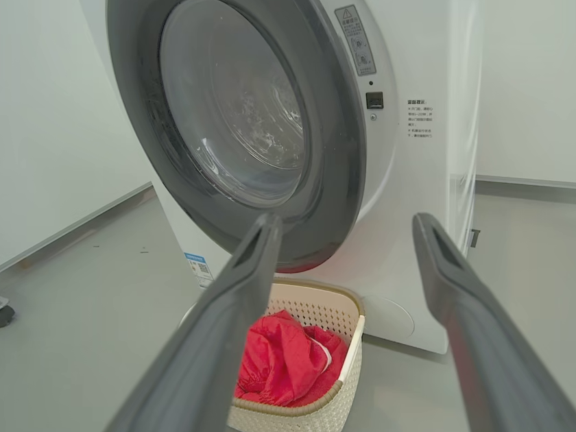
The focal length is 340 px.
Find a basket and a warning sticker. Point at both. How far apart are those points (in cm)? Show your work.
Basket: at (320, 304), depth ≈ 67.5 cm
Warning sticker: at (348, 13), depth ≈ 41.0 cm
Difference across the image ≈ 42.7 cm
Depth difference = 67.5 - 41.0 = 26.5 cm
Distance = √(difference across the image² + depth difference²) = √(42.7² + 26.5²) = 50.3 cm
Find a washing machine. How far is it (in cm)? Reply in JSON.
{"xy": [295, 49], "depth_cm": 35.0}
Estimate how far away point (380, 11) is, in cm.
39.1
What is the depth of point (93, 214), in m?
1.414
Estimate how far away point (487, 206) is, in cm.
115.8
